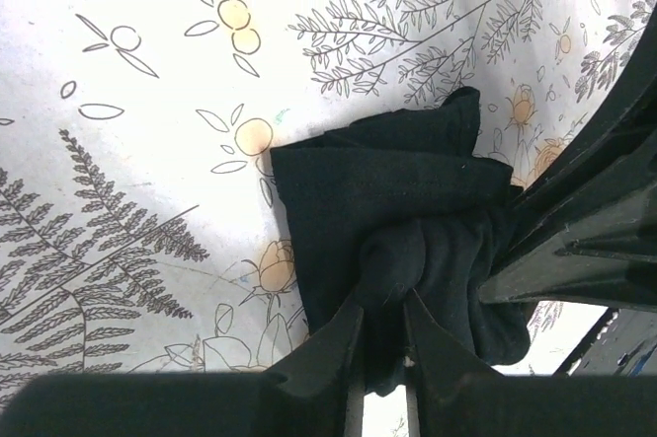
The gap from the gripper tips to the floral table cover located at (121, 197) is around 3.4 inches.
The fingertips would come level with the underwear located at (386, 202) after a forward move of 0.9 inches.
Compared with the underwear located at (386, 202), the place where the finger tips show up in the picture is lower.
